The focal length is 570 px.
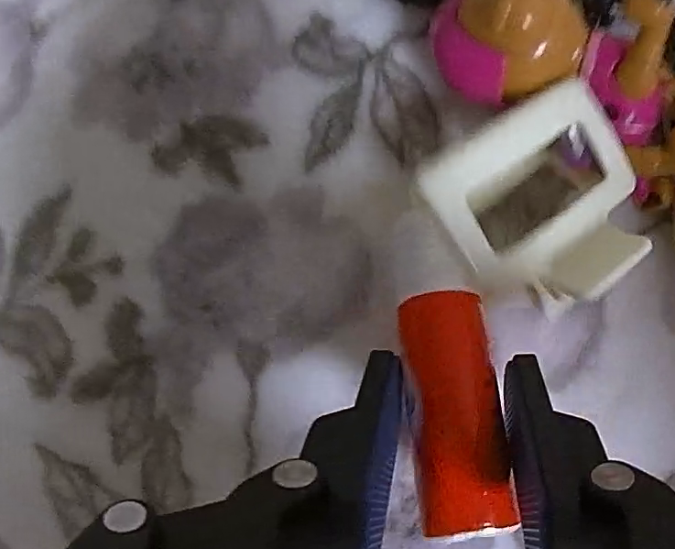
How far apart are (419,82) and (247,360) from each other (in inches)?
3.64

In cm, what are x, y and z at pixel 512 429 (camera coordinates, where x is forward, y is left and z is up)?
(10.4, -3.3, -3.1)

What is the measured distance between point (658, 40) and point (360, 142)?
3.32 inches

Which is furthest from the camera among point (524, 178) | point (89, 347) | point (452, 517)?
point (89, 347)

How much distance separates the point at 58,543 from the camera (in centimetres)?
14.6

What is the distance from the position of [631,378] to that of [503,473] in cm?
5.8

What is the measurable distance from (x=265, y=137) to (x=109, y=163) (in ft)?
0.166

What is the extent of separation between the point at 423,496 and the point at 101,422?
0.095m

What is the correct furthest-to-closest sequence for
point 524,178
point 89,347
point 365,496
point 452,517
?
point 89,347, point 524,178, point 452,517, point 365,496

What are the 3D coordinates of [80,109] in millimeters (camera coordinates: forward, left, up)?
(166, 87, 51)

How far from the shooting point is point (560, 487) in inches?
3.02

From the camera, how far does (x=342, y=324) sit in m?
0.148

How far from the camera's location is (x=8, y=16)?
178mm

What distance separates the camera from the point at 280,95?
16.0 centimetres

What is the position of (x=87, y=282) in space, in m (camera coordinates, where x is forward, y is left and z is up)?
(0.157, 0.075, -0.004)

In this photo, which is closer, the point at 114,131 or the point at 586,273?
the point at 586,273

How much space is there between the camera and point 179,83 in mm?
164

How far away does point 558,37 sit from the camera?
118 mm

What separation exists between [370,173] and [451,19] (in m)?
0.048

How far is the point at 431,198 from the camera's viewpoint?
0.122 meters

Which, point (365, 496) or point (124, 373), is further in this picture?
point (124, 373)

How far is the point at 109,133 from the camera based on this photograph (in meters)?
0.164

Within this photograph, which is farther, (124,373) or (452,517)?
(124,373)
